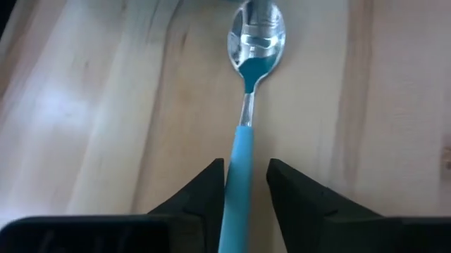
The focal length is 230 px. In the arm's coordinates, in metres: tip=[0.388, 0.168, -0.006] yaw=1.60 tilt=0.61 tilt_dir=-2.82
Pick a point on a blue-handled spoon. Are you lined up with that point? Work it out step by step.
Blue-handled spoon: pixel (248, 105)
Where the gripper would land if lowered straight down: (248, 168)
Gap right in the image ~ 0.002 m
Gap up in the image ~ 0.029 m
Image right, in the arm's axes = (cos(yaw), sin(yaw)) = (cos(1.60), sin(1.60)) = (-0.029, 1.000)
Image up, in the arm's axes = (-sin(yaw), cos(yaw)) = (-1.000, -0.029)
Move = gap right * image right + gap up * image up = 0.002 * (-0.029, 1.000) + 0.029 * (-1.000, -0.029) = (-0.029, 0.001) m
Goal = tip + move = (0.388, 0.168) + (-0.029, 0.001) = (0.359, 0.169) m
Distance to move = sqrt((-0.029)**2 + 0.001**2) = 0.029 m
Lined up (within 0.02 m)? 0.029 >= 0.02, so no
